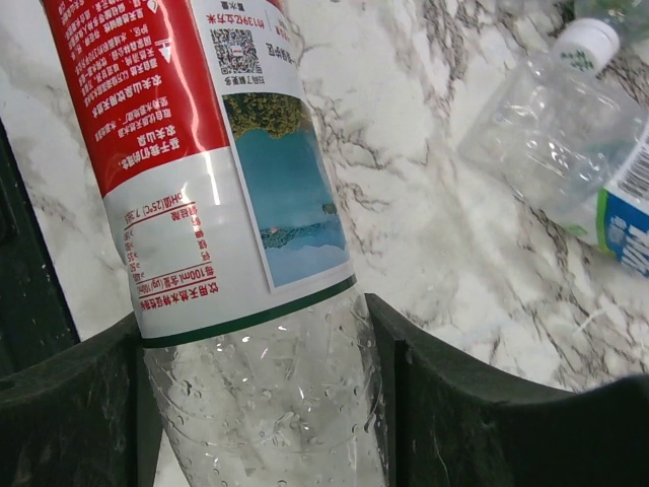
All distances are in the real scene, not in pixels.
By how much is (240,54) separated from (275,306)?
55 millimetres

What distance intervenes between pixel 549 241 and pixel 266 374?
0.250 m

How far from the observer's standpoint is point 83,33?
91 millimetres

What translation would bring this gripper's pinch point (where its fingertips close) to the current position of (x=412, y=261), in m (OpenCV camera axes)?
(0.074, -0.008, 0.136)

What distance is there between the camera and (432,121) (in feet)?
0.963

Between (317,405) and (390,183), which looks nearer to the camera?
(317,405)

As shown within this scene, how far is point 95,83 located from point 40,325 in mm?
239

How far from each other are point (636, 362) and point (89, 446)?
31.3cm

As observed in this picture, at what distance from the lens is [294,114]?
0.103 metres

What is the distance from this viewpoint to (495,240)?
28.7 centimetres

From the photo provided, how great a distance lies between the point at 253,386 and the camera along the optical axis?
9.3 cm

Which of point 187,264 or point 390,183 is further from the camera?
point 390,183

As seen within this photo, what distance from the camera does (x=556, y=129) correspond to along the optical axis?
24.5 centimetres

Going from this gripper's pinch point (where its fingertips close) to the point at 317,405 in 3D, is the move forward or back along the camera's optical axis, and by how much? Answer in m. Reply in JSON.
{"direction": "back", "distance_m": 0.050}

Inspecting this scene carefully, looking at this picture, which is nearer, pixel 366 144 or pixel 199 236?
pixel 199 236

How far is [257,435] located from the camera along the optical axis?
0.313ft

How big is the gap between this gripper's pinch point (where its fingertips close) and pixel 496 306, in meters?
0.185

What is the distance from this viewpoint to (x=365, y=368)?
0.109 m

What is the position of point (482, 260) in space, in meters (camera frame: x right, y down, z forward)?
(0.098, 0.011, 0.285)

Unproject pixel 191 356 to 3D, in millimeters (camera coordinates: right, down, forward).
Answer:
(-29, 24, 92)

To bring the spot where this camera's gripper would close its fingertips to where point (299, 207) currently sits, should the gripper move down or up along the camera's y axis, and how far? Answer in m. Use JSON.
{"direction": "up", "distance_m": 0.027}

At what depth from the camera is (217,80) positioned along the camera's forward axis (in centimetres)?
9.0

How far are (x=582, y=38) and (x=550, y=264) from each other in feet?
0.430

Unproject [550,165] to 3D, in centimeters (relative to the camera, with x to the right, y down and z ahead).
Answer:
(12.2, -4.2, 24.8)

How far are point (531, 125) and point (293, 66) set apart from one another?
18.8cm
